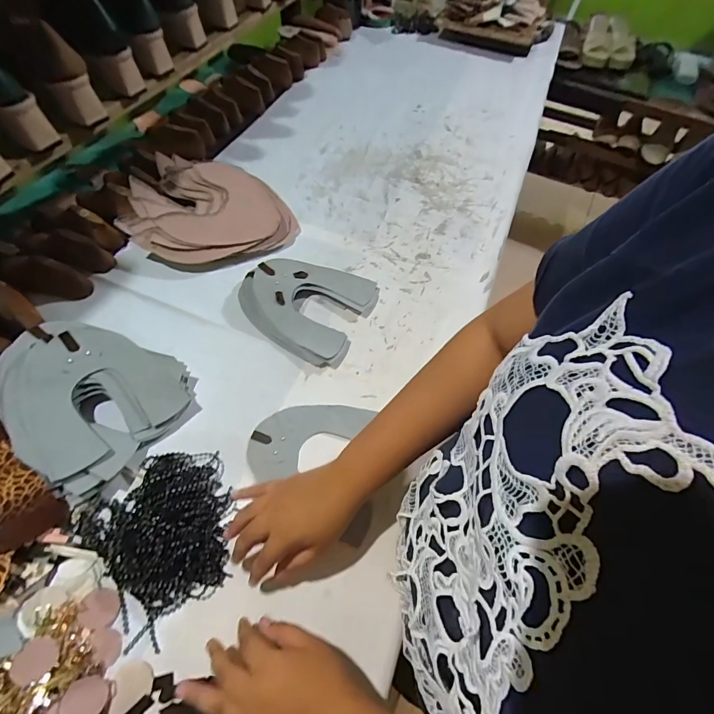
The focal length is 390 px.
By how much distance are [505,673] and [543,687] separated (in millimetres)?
19

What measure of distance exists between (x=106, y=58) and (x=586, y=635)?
0.88 metres

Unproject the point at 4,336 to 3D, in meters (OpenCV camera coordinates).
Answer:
(-0.454, -0.026, 0.496)

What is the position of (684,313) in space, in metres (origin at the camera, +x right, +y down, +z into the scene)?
(0.131, -0.017, 0.154)

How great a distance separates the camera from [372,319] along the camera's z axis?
57.9cm

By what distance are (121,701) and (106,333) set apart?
37.9cm

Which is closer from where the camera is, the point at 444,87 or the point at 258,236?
the point at 258,236

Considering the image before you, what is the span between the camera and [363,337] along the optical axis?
559 mm

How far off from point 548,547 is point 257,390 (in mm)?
411

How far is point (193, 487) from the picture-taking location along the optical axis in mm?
428

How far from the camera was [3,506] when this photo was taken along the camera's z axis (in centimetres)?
36.3

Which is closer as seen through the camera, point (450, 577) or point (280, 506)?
point (450, 577)

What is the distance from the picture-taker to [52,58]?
21.48 inches

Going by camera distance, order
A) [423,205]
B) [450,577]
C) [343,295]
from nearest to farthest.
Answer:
[450,577], [343,295], [423,205]

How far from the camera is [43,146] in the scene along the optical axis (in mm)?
563

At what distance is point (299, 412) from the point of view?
49.4cm

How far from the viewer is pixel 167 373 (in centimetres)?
49.2

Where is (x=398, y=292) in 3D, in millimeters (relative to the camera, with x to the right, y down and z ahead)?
(66, -101, 607)

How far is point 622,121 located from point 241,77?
138.0 cm

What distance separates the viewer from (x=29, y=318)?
0.52 m

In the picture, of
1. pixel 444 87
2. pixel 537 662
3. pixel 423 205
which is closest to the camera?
pixel 537 662

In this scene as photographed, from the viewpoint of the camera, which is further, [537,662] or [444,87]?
[444,87]

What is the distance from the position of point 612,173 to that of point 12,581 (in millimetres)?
2111
